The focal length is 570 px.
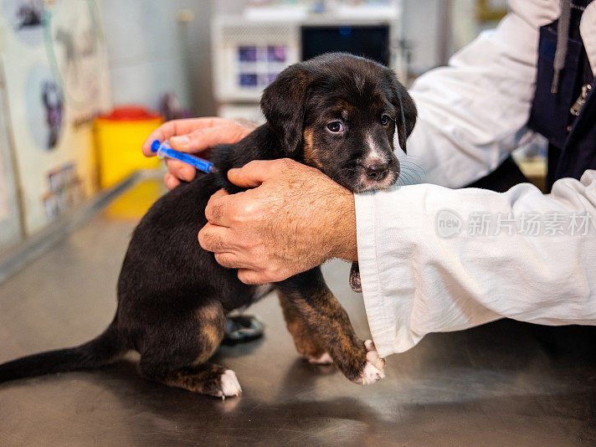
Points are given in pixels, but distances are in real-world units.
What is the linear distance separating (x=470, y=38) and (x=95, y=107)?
9.81ft

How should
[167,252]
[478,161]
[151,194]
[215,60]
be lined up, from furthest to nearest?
[215,60] > [151,194] > [478,161] > [167,252]

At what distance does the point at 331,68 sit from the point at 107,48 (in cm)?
258

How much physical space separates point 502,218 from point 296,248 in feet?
1.38

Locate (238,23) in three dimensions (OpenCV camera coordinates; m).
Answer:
(-0.41, -1.39, 3.91)

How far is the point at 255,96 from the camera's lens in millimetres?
4050

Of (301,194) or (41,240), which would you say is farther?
(41,240)

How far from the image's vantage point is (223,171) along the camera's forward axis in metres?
1.37

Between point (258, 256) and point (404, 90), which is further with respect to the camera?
point (404, 90)

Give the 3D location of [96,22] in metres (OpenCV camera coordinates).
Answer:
(-1.16, -1.16, 3.22)

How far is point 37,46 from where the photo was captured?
2.44 m

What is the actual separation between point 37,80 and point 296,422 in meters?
2.02

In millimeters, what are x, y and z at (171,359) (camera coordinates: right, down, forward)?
(-282, 303, 1252)

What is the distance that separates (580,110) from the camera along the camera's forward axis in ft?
4.84

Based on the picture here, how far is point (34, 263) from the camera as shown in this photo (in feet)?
6.04

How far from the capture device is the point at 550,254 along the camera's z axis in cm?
110

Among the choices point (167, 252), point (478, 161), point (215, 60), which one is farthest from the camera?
point (215, 60)

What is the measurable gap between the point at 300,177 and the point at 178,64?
14.2 ft

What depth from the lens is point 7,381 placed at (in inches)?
47.6

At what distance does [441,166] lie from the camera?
182 centimetres

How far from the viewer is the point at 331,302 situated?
1.27m

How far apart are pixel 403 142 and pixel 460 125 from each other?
0.48m

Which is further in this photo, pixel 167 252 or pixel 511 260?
pixel 167 252
